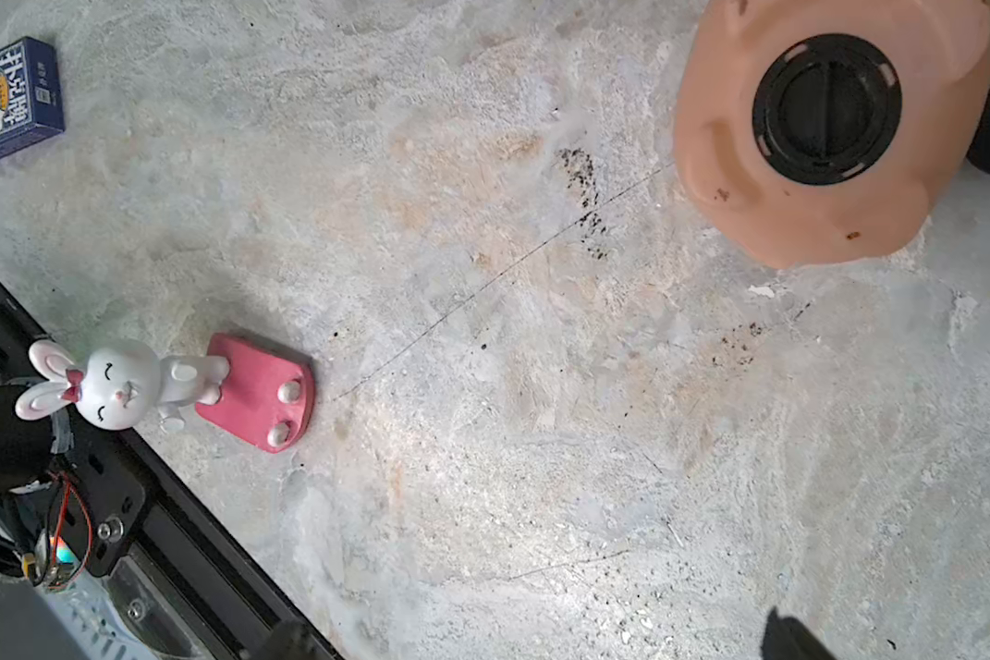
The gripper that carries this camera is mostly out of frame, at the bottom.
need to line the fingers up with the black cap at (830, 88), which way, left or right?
Right.

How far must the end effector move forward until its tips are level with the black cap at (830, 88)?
Roughly 0.145 meters.

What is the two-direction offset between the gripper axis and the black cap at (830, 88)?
0.097 meters to the right; 0.055 meters up.

